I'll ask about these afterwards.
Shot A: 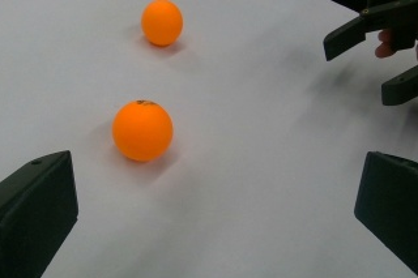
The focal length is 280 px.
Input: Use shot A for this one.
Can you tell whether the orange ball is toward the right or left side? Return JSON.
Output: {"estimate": "left"}
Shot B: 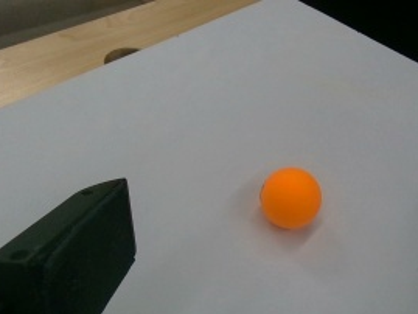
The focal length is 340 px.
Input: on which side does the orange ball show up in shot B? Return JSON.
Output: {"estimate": "right"}
